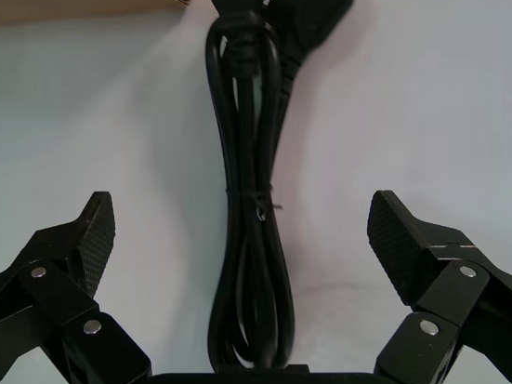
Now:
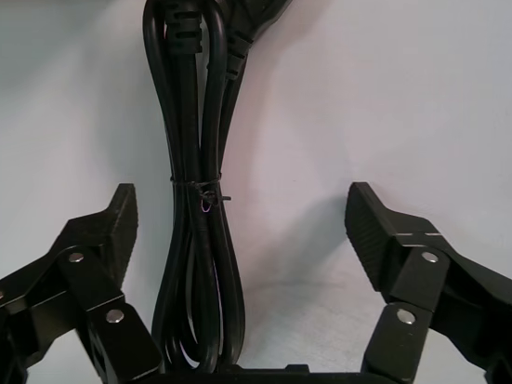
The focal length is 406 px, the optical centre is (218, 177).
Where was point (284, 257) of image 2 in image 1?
[332, 261]
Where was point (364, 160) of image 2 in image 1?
[407, 168]
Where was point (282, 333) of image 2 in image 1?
[330, 336]
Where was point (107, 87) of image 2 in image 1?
[162, 108]
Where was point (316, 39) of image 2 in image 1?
[359, 61]
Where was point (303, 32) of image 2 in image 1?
[347, 54]
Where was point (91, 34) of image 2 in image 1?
[148, 61]
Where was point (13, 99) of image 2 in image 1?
[72, 121]
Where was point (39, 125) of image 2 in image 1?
[96, 145]
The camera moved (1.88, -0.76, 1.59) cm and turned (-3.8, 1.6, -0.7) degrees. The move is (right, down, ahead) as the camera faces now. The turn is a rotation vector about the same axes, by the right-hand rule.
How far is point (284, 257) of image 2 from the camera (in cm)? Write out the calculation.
In image 1: (332, 261)
Lens distortion: small
Without the rotation = (332, 261) rotated by (3.8, -1.6, 0.7) degrees = (318, 234)
Disparity in x = 318 - 284 = 34 px
Pixels from centre = 318 - 218 = 100 px
Depth = (focal length * move right - pixels from centre * move ahead) / disparity = (406 * 1.88 - 100 * 1.59) / 34 = (763.28 - 159) / 34 = 604.28 / 34 = 17.8 cm
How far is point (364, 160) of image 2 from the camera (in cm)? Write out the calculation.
In image 1: (407, 168)
Lens distortion: small
Without the rotation = (407, 168) rotated by (3.8, -1.6, 0.7) degrees = (394, 143)
Disparity in x = 394 - 364 = 30 px
Pixels from centre = 394 - 218 = 176 px
Depth = (focal length * move right - pixels from centre * move ahead) / disparity = (406 * 1.88 - 176 * 1.59) / 30 = (763.28 - 279.84) / 30 = 483.44 / 30 = 16.1 cm
